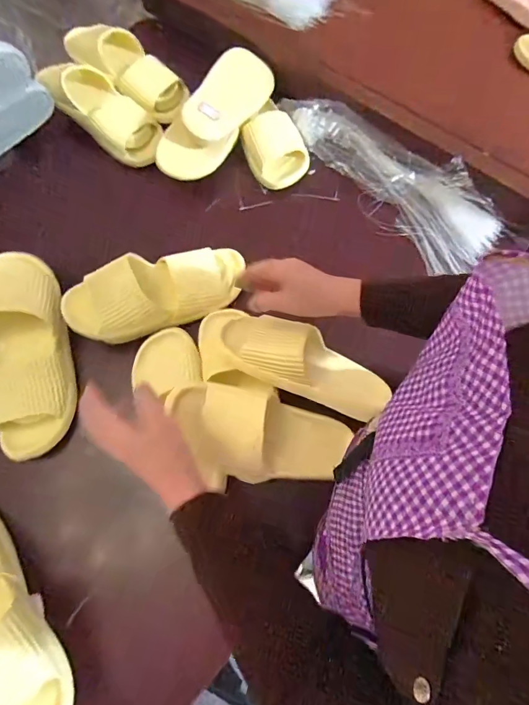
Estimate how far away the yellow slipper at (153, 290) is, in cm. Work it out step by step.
Opposite edges: (64, 317), (245, 261)
True span across the line of sight ≈ 28.6 cm
Apparent span = √((245 - 64)² + (317 - 261)²) = 189 px
Focal length ≈ 390 px
Distance = focal length × true span / apparent span = 390 × 28.6 / 189 = 59.0 cm
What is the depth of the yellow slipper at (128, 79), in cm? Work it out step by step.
Opposite edges: (73, 28), (181, 107)
True span across the line of sight ≈ 25.6 cm
Apparent span = √((181 - 73)² + (107 - 28)²) = 134 px
Distance = focal length × true span / apparent span = 390 × 25.6 / 134 = 74.5 cm
